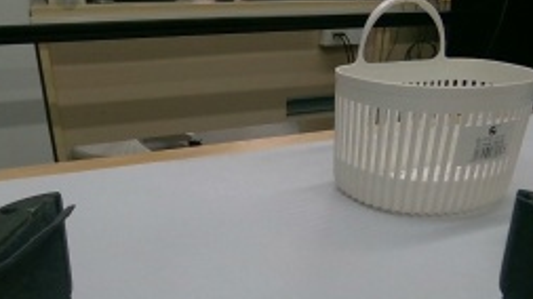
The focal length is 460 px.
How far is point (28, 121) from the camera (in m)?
1.36
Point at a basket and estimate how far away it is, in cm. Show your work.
Location: (435, 135)
Edge pixels: (335, 72), (525, 129)
Apparent size = sqrt((525 - 335)**2 + (129 - 72)**2) = 198 px
True size ~ 14.5 cm
Distance = focal length * true size / apparent size = 460 * 14.5 / 198 = 33.7 cm
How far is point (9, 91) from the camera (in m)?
1.31
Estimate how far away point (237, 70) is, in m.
1.53
